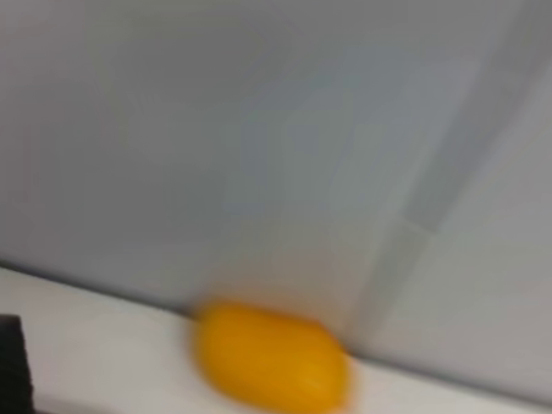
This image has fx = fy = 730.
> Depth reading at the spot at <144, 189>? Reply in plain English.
The photo places the spot at <144, 189> at a depth of 463 millimeters.
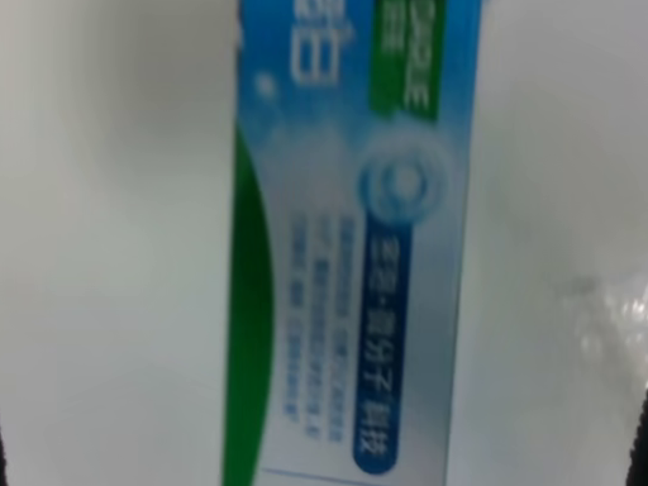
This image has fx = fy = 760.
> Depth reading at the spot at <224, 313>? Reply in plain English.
The photo places the spot at <224, 313> at a depth of 207 millimeters.
